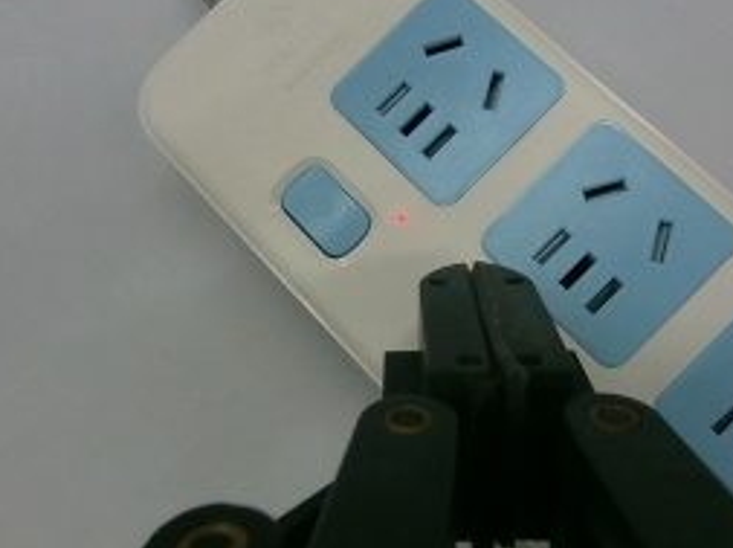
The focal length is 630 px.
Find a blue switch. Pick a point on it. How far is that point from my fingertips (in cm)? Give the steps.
Where the fingertips would meet: at (473, 314), depth ≈ 11.4 cm
Blue switch: at (323, 207), depth ≈ 12.2 cm
Forward = object depth − fingertip depth = 12.2 − 11.4 = 0.8 cm
Right of the fingertips ≈ -2.8 cm
Down from the fingertips ≈ -2.0 cm
Straight-line distance = √(forward² + right² + down²) = √(0.8² + (-2.8)² + (-2.0)²) = 3.5 cm
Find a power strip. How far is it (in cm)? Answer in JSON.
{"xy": [392, 134], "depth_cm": 12.2}
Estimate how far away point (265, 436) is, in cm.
14.7
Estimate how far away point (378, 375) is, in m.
0.12
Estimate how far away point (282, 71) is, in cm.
12.7
